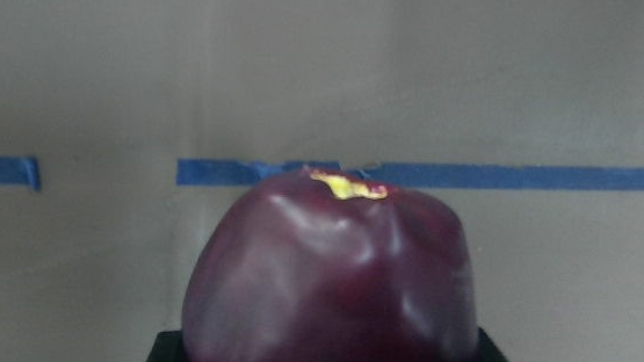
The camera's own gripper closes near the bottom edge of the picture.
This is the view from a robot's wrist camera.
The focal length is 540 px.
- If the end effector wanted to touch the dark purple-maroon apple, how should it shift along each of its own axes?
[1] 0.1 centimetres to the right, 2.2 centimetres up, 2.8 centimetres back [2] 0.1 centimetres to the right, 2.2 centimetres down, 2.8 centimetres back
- [1]
